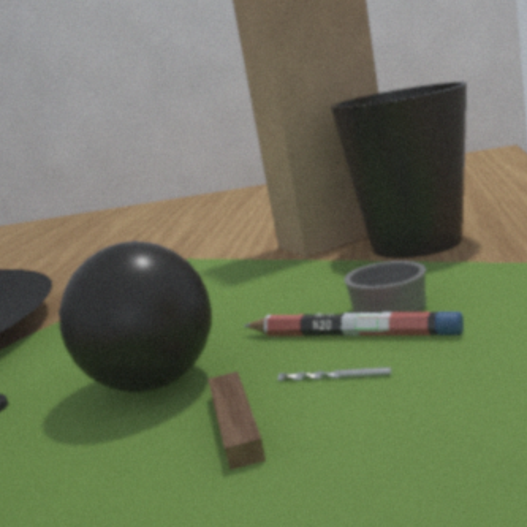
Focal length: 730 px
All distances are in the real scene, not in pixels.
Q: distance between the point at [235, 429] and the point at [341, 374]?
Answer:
Approx. 6.3 centimetres
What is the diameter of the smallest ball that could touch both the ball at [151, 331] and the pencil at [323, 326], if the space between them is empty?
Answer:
Approx. 3.2 centimetres
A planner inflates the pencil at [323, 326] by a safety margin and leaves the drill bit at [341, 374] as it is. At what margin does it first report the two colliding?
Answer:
Approx. 3.5 centimetres
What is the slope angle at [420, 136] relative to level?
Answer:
Approx. 83 deg
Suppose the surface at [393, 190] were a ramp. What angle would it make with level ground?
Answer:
Approx. 83 deg
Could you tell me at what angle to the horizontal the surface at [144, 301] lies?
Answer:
Approx. 64 deg
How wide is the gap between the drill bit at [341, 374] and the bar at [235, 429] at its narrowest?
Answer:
Approx. 1.6 centimetres
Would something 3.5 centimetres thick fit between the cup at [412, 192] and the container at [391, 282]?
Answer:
Yes
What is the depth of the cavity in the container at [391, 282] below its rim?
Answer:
Approx. 1.5 centimetres
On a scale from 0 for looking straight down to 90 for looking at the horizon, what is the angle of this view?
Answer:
Approx. 75 deg
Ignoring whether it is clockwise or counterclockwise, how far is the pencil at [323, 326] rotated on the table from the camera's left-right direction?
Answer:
Approx. 24 deg
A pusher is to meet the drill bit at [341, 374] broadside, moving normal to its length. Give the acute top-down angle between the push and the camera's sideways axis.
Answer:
Approx. 71 deg
